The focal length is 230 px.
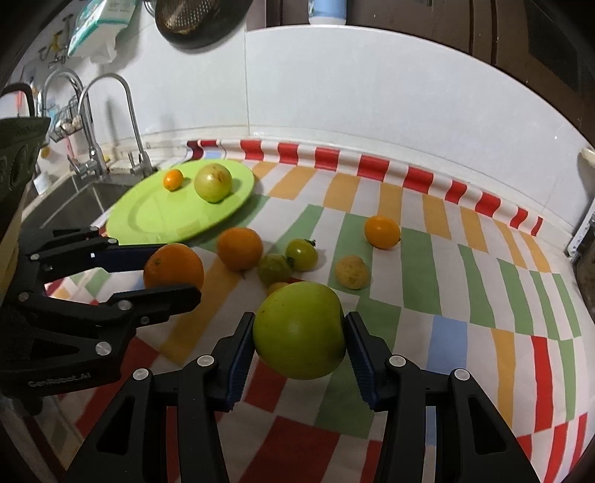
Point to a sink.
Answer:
(70, 204)

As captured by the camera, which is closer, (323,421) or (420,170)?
(323,421)

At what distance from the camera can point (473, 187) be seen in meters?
0.276

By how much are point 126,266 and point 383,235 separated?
22.1 centimetres

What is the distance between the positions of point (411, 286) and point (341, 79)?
0.991 ft

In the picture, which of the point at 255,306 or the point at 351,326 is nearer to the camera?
the point at 351,326

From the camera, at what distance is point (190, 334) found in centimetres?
15.7

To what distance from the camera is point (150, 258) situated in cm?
12.1

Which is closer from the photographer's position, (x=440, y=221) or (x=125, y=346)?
(x=125, y=346)

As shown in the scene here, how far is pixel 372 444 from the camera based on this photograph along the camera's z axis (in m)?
0.102

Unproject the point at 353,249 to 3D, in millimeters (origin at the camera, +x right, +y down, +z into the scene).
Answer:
(52, -6, 227)

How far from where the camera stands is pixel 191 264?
0.126 metres

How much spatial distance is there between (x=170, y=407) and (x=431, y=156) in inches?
17.21

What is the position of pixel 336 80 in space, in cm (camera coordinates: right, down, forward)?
(5.3, -26.3, 26.6)

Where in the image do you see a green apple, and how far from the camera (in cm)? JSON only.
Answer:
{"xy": [299, 328], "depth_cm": 9.3}

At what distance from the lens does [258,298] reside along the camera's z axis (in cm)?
18.3

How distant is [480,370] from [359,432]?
4.52 inches

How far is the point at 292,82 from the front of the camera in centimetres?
28.7

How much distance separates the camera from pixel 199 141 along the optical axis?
383 millimetres
